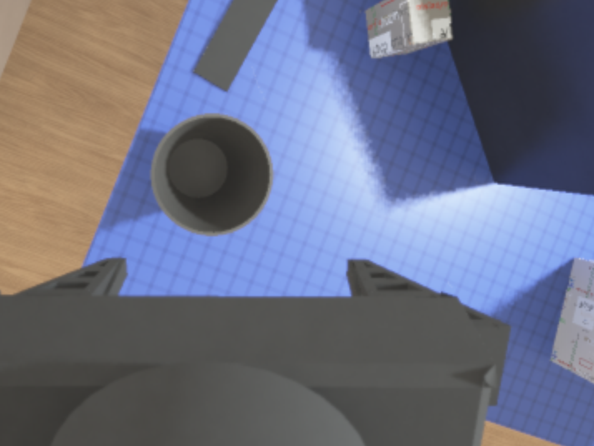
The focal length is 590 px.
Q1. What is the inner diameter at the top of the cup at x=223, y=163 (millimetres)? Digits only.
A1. 67

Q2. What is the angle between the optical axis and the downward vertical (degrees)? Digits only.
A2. 17

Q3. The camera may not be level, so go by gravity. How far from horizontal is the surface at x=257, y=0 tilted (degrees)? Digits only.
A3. 0

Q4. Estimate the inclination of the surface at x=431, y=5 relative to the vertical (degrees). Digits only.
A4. 90

